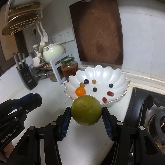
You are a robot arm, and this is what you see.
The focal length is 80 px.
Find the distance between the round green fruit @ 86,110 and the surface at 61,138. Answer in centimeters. 4.9 centimeters
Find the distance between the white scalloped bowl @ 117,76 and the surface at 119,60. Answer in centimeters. 7.9 centimeters
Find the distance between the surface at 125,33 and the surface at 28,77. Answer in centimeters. 69.4 centimeters
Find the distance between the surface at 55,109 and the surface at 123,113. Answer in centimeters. 28.4 centimeters
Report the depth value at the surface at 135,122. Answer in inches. 7.4 inches
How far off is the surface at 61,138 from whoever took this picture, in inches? 2.4 inches
